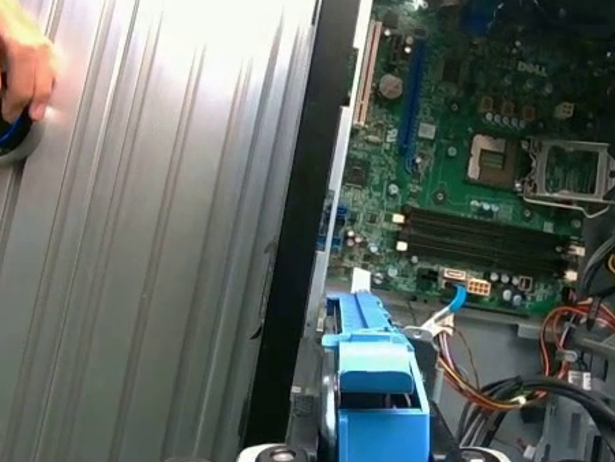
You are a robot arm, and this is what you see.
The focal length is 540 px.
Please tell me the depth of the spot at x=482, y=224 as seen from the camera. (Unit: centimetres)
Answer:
It's about 43.0 centimetres away.
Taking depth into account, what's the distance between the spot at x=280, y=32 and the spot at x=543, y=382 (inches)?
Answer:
About 13.5 inches, straight-line.
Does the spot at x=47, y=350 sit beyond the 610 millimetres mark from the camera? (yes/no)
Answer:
No
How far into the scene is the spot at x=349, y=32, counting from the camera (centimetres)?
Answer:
27.2 centimetres, roughly.
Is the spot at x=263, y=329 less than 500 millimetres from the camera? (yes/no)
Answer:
Yes
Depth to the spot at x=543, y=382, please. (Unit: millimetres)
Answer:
385 millimetres.
